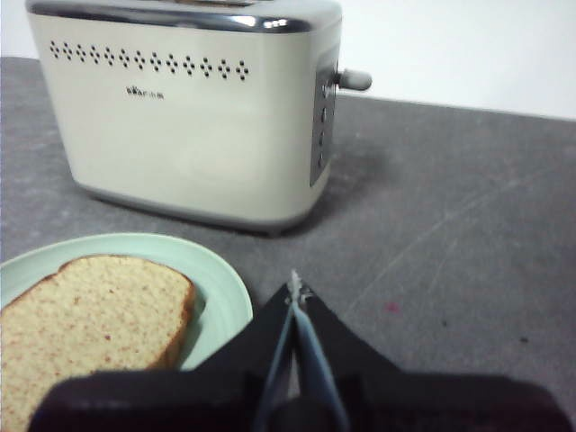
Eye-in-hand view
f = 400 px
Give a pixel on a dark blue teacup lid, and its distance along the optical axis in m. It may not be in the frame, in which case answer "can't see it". can't see it
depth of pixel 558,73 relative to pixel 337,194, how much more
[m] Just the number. 0.198
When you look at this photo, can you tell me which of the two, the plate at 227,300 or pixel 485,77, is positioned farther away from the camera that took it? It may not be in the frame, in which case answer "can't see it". pixel 485,77
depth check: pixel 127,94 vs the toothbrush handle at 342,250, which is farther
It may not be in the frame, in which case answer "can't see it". can't see it
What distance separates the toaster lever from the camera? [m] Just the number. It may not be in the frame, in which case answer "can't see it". 0.354
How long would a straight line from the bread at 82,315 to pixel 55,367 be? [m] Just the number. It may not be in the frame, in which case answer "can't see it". 0.038
